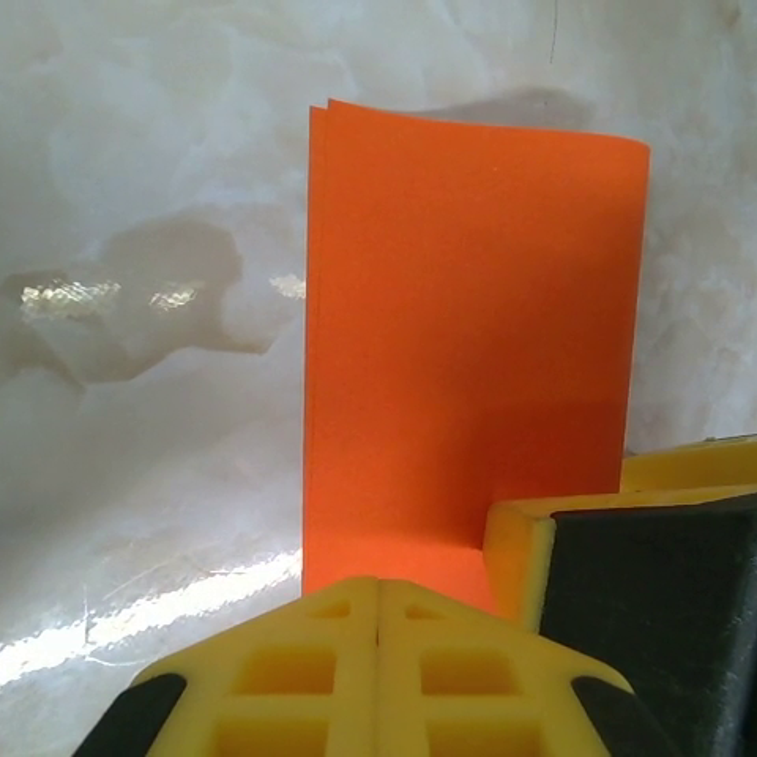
Input: From the jaws, how far left or right is the paper near 473,331? Roughly is fine. Use a full sentence.
Output: In the left-right direction, the paper near 473,331 is displaced from the claw by 23 mm right.
Input: Should the gripper go up or down in the onboard camera view so it's aimed squarely at the paper near 473,331? Use a full sentence.
Output: In my own camera frame, to point at the paper near 473,331 I have to go up.
Input: How much farther forward along the gripper's pointing direction is the paper near 473,331 than the fingertips? Roughly is fine. Use a full sentence.
Output: The axial distance from the jaws to the paper near 473,331 is 75 mm.
